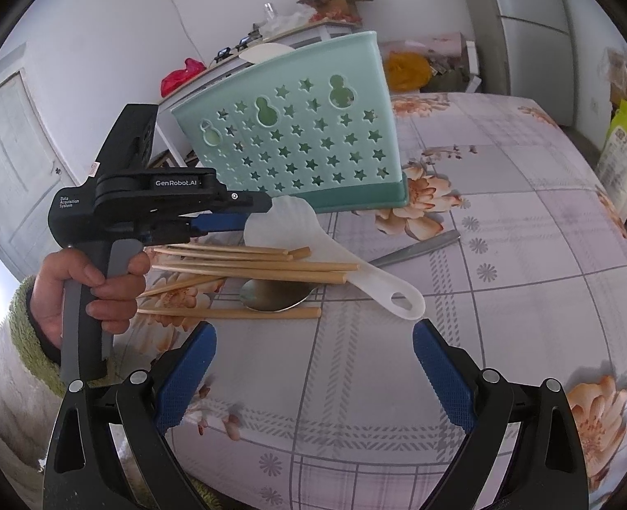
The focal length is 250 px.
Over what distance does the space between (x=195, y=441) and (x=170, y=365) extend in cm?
9.1

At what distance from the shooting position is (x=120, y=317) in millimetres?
133

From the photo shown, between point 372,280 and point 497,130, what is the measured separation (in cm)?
29.5

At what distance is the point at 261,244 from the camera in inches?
8.31

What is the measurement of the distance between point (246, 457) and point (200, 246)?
0.618 feet

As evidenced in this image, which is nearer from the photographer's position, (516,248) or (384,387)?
(384,387)

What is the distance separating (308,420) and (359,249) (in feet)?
0.392

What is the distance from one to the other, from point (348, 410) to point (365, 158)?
16.5cm

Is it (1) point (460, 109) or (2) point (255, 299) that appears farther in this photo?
(1) point (460, 109)

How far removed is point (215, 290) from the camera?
0.659 ft

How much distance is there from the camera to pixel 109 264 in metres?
0.128

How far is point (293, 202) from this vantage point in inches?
8.13

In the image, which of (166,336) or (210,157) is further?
(210,157)

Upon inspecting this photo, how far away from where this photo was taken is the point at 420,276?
14.9 cm

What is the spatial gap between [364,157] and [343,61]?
74 millimetres

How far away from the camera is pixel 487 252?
14.2 cm

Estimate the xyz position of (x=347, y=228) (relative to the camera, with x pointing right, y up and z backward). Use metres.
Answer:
(0.027, 0.021, -0.201)

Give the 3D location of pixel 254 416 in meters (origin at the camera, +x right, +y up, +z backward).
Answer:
(-0.033, -0.091, -0.118)

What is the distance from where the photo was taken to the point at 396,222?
188mm

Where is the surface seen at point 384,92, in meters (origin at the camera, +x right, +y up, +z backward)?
(0.045, 0.104, -0.133)

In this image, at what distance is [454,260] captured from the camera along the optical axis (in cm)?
14.8

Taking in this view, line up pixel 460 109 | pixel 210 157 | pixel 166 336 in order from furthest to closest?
pixel 460 109, pixel 210 157, pixel 166 336

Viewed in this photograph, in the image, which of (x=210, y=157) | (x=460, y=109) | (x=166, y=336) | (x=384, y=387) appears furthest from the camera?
(x=460, y=109)
